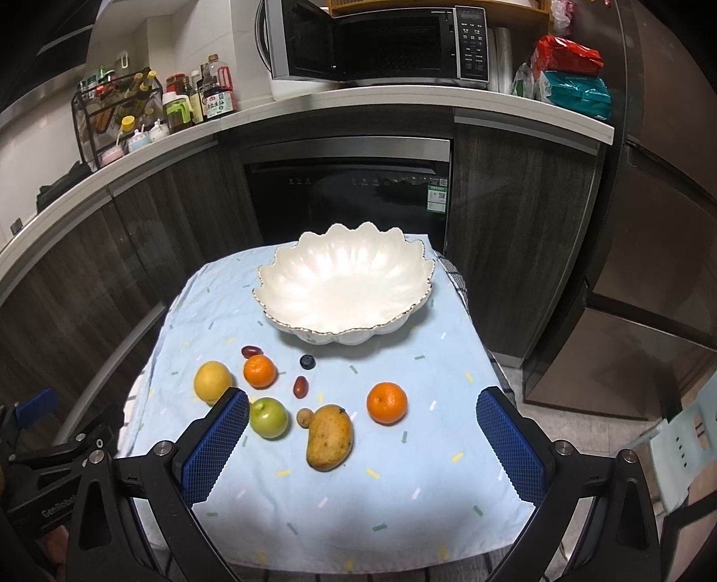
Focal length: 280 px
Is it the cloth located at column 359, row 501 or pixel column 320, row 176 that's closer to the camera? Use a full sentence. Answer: Between the cloth located at column 359, row 501 and pixel column 320, row 176, the one that comes first in depth is the cloth located at column 359, row 501.
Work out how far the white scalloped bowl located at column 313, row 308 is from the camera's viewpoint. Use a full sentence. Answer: From the viewpoint of this photo, the white scalloped bowl located at column 313, row 308 is 45.2 centimeters away.
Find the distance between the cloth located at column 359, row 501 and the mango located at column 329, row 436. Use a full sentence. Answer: The cloth located at column 359, row 501 and the mango located at column 329, row 436 are 7.9 centimeters apart.
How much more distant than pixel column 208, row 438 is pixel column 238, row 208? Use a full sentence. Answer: Behind pixel column 208, row 438, at a greater camera distance, sits pixel column 238, row 208, by 71.1 centimeters.
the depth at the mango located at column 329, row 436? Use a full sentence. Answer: The estimated depth of the mango located at column 329, row 436 from the camera is 26.5 centimeters.
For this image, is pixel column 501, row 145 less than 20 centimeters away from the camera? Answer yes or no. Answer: no
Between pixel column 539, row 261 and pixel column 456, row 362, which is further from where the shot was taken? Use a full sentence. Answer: Between pixel column 456, row 362 and pixel column 539, row 261, the one lying at greater depth is pixel column 539, row 261.
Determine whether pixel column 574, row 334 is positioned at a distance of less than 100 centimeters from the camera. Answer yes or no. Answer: yes
